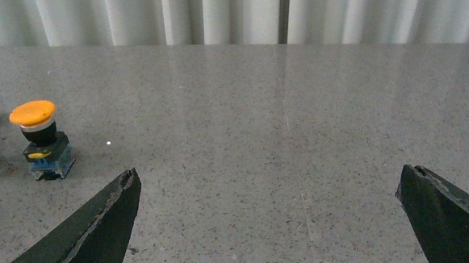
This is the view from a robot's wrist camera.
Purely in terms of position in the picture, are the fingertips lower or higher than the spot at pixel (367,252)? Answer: Higher.
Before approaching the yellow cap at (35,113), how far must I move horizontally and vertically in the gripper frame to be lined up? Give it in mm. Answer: Left 196 mm, then down 88 mm.
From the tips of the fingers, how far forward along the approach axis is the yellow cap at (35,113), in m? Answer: 0.181 m.
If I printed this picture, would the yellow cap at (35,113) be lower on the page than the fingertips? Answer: No.
